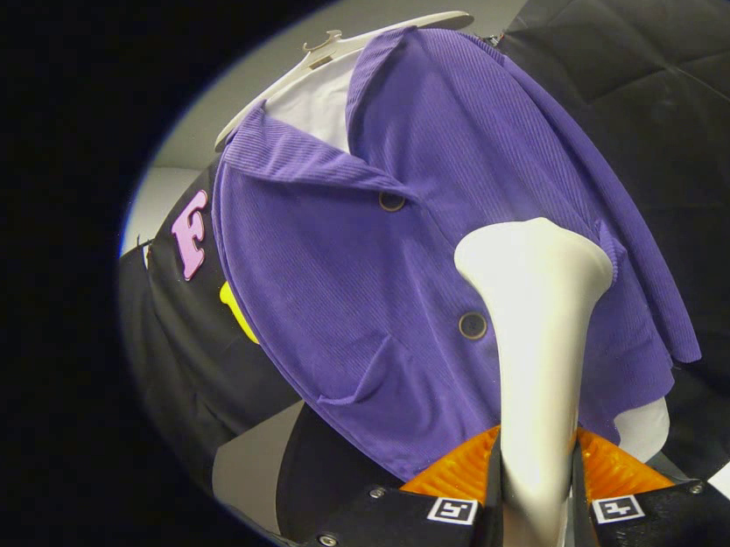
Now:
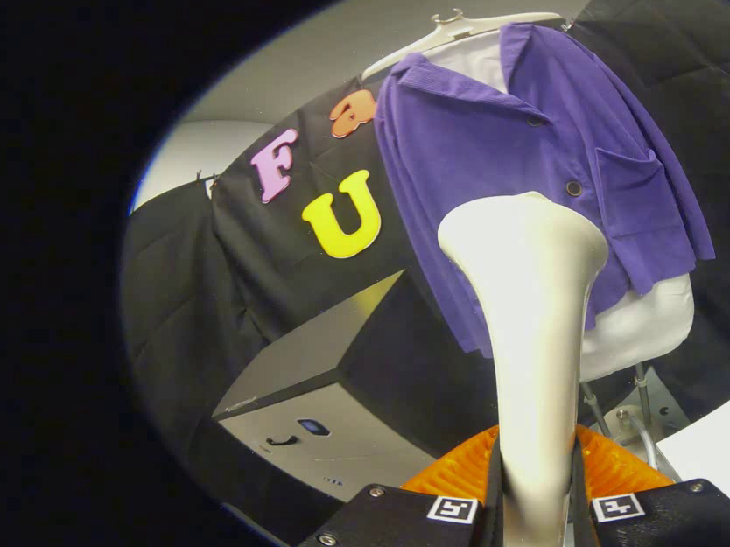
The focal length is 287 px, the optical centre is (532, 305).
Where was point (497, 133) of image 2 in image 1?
[333, 227]
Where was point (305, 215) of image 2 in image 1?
[222, 296]
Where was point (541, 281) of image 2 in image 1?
moved
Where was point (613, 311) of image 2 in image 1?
hidden
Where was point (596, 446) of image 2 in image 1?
on the gripper
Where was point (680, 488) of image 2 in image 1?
on the gripper
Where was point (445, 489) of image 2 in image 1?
on the gripper
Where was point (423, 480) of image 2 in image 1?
on the gripper
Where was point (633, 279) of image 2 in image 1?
hidden
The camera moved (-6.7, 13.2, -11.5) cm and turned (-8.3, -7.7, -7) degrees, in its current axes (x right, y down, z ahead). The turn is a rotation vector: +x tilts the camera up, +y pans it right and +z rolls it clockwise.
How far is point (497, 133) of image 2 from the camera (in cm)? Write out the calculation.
In image 1: (333, 227)
Lens distortion: too large to triangulate
Depth ~ 28.1 cm
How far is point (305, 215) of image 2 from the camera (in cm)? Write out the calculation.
In image 1: (222, 296)
Lens distortion: too large to triangulate
Depth ~ 71.5 cm
